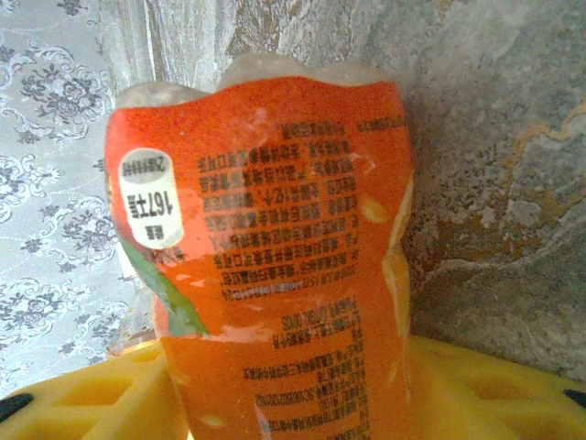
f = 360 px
Q: Please tell me whether the orange bottle at x=275, y=257 or the surface at x=189, y=64 is farther from the camera.
A. the surface at x=189, y=64
B. the orange bottle at x=275, y=257
A: A.
Q: Find the depth of the surface at x=360, y=380.
A. 10 centimetres
B. 6 centimetres
C. 4 centimetres
D. 15 centimetres
A: B.
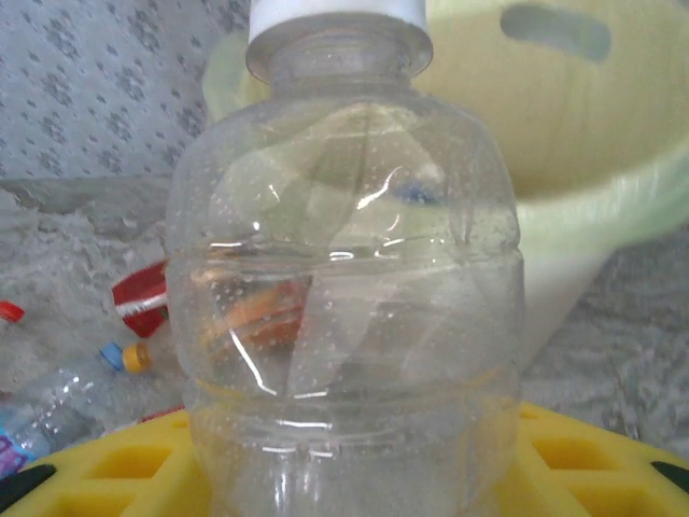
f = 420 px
Q: Please tell me whether the surface at x=107, y=474 or the bin at x=603, y=129 is farther from the camera.
A. the bin at x=603, y=129
B. the surface at x=107, y=474
A: A.
Q: Find the depth of the surface at x=586, y=362.
A. 147 centimetres
B. 274 centimetres
C. 78 centimetres
D. 42 centimetres
A: D.
